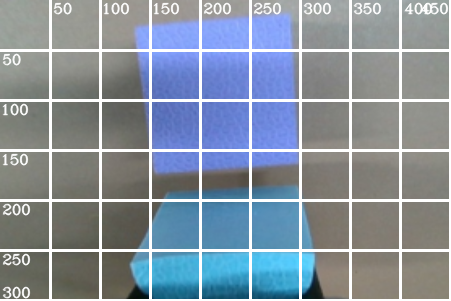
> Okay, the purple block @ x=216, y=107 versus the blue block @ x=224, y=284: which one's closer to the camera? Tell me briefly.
The closer one is the blue block.
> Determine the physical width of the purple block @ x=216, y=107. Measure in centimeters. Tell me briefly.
I'd put it at 5.8 cm.
